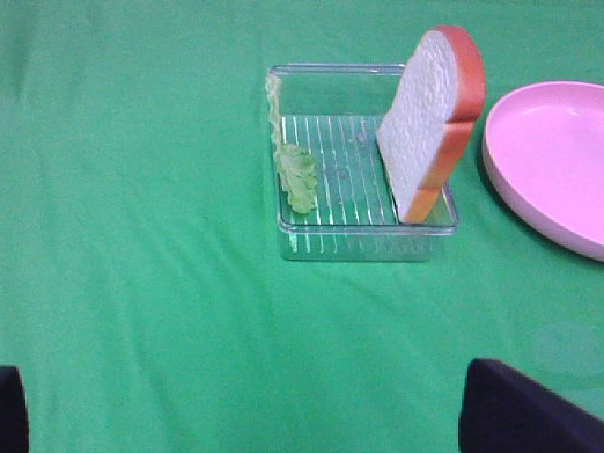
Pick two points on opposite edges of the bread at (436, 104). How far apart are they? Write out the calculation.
Actual size ≈ 13.7 cm
Edge pixels: (395, 199), (467, 34)
Size in the image = √((467 - 395)² + (199 - 34)²) = 180 px
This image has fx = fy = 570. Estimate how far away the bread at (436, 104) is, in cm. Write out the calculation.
Distance from the camera = focal length · actual size / size in the image = 570 · 13.7 / 180 = 43.4 cm
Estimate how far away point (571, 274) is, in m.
0.460
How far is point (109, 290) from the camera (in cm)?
43.3
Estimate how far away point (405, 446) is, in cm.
37.4
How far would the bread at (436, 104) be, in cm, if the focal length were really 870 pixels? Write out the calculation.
Distance from the camera = focal length · actual size / size in the image = 870 · 13.7 / 180 = 66.2 cm
